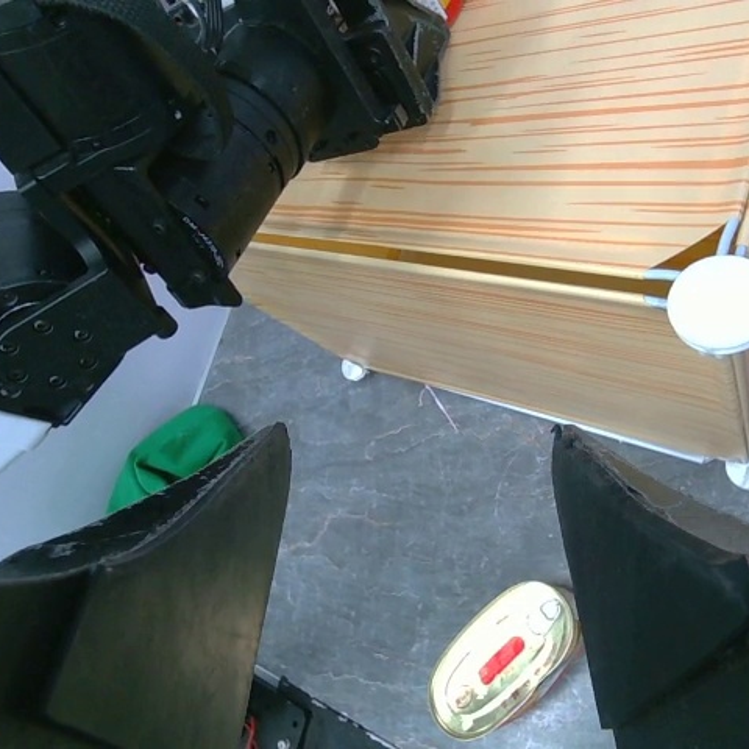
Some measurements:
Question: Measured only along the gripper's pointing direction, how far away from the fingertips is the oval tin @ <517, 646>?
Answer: 5.4cm.

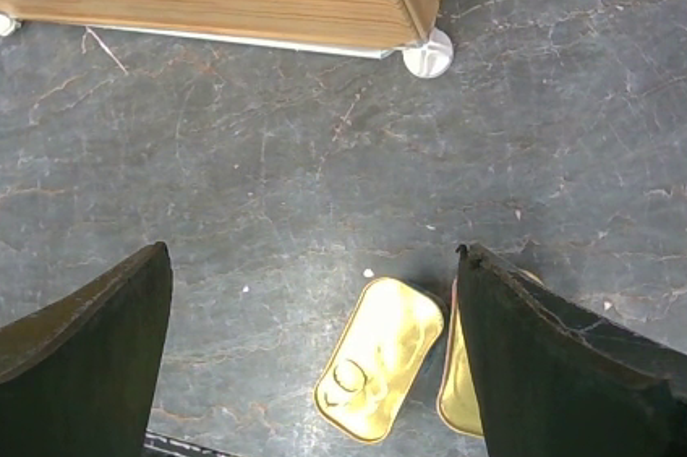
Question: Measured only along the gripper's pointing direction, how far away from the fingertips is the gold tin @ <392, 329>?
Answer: 10.3cm.

